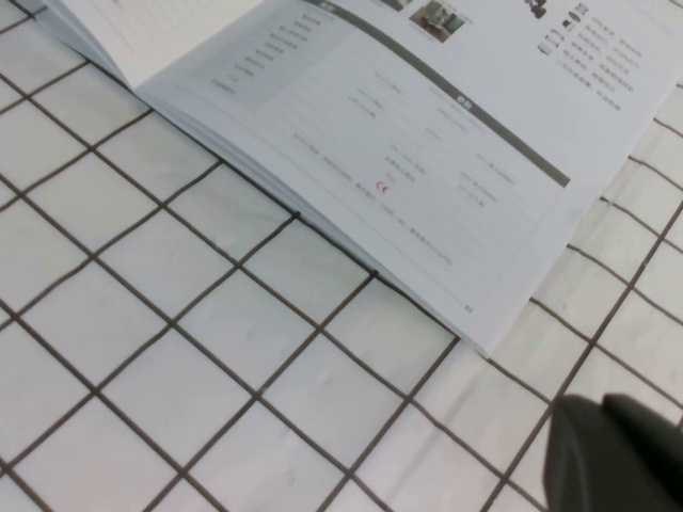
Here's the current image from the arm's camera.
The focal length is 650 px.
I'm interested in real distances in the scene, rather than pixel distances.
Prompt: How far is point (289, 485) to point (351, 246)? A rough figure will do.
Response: 11 cm

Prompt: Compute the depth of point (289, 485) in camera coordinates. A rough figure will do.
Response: 25 cm

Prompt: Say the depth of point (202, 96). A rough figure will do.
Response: 32 cm

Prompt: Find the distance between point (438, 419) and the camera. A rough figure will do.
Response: 27 cm

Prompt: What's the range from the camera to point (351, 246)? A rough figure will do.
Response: 30 cm

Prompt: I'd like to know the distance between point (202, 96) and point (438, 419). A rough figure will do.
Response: 19 cm

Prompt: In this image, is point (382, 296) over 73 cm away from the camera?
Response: no

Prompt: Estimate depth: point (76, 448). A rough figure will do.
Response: 25 cm

